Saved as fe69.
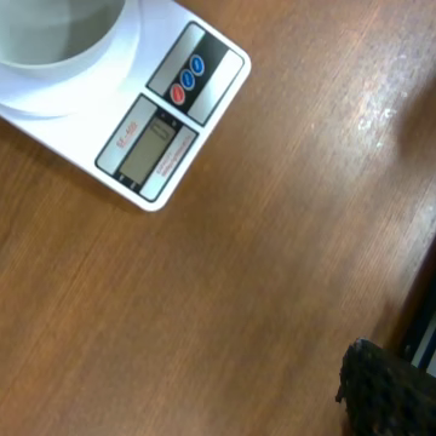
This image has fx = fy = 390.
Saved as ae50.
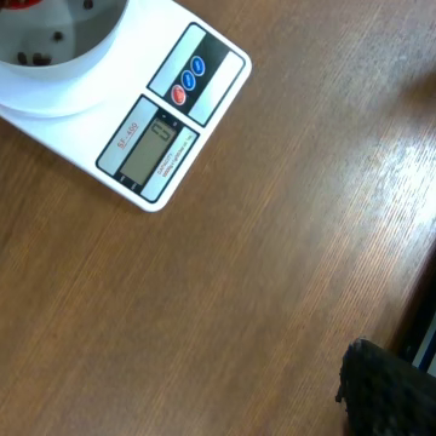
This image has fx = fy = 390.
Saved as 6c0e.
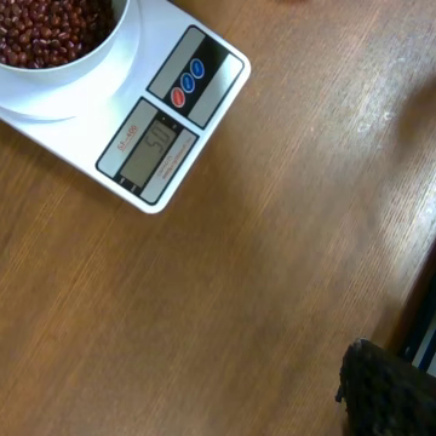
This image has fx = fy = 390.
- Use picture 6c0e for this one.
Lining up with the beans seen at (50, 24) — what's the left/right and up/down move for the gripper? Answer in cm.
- Left 8.0 cm, up 7.4 cm
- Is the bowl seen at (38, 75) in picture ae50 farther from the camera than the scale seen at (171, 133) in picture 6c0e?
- No
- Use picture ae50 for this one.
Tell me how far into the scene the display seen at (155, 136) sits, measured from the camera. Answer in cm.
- 30.7 cm
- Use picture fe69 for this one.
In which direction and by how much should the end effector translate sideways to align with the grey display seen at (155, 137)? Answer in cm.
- Left 0.7 cm
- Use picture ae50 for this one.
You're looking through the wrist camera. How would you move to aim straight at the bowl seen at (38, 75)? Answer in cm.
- Left 8.1 cm, up 4.4 cm
